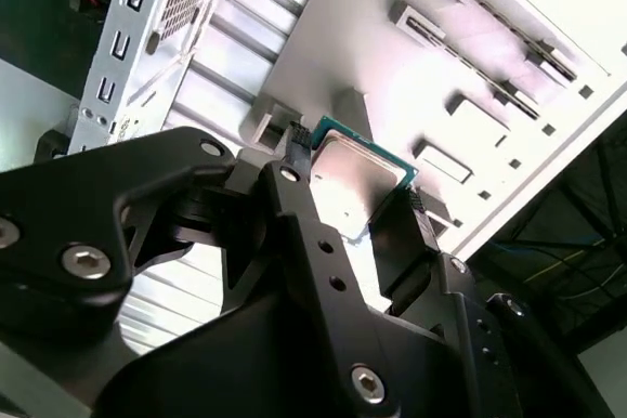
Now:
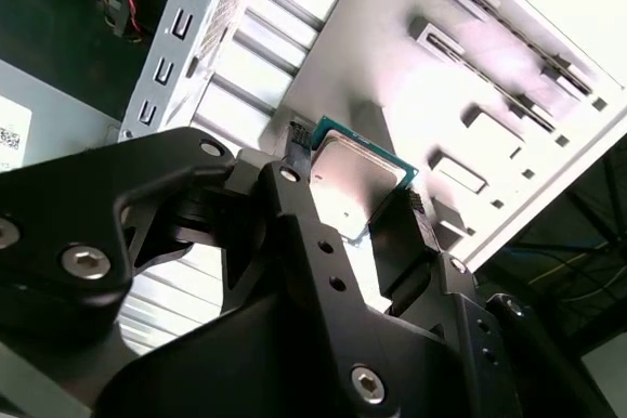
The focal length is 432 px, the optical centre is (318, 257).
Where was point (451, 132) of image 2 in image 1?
[434, 120]
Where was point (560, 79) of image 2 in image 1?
[543, 64]
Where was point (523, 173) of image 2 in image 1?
[510, 163]
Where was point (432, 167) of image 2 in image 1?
[416, 156]
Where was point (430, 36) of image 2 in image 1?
[409, 19]
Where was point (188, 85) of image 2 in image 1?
[153, 63]
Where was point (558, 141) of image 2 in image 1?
[544, 130]
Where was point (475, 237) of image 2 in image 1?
[463, 229]
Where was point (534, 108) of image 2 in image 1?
[518, 95]
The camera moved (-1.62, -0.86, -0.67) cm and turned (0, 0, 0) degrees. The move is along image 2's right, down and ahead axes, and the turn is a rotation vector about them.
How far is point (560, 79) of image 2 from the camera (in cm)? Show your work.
Same point in image 1: (543, 64)
Lens distortion: small
Corrected for the turn = (543, 64) rotated by (0, 0, 0) degrees = (543, 64)
Disparity in x = 543 - 560 = -17 px
Pixels from centre = 543 - 318 = 225 px
Depth = (focal length × move right - pixels from centre × move ahead) / disparity = (432 × (-1.62) - 225 × (-0.67)) / (-17) = (-699.84 - (-150.75)) / (-17) = -549.09 / (-17) = 32.3 cm
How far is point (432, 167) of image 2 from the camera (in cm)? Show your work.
Same point in image 1: (416, 156)
Lens distortion: small
Corrected for the turn = (416, 156) rotated by (0, 0, 0) degrees = (416, 156)
Disparity in x = 416 - 432 = -16 px
Pixels from centre = 416 - 318 = 98 px
Depth = (focal length × move right - pixels from centre × move ahead) / disparity = (432 × (-1.62) - 98 × (-0.67)) / (-16) = (-699.84 - (-65.66)) / (-16) = -634.18 / (-16) = 39.6 cm
